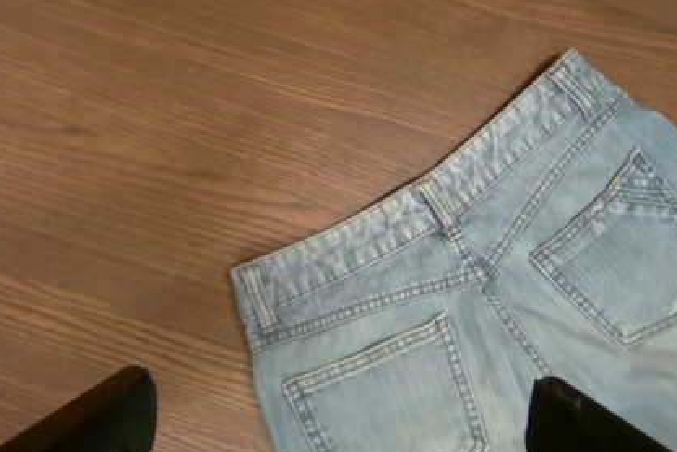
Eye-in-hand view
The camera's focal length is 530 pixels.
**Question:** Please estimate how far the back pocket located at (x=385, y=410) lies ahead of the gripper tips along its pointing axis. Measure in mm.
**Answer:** 223 millimetres

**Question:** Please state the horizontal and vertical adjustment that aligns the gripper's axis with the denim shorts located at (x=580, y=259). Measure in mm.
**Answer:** right by 192 millimetres / down by 154 millimetres

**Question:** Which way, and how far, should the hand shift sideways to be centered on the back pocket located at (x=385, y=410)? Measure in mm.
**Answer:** right by 30 millimetres

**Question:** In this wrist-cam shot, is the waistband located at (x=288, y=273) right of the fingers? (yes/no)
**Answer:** no

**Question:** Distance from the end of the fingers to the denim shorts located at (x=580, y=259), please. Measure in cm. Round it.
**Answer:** 39 centimetres

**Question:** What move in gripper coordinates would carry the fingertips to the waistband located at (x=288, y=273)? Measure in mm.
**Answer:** left by 45 millimetres / down by 152 millimetres / forward by 274 millimetres

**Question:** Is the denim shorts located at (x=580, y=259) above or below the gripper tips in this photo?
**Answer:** above

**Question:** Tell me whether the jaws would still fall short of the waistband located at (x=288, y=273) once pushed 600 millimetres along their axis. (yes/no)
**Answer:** no

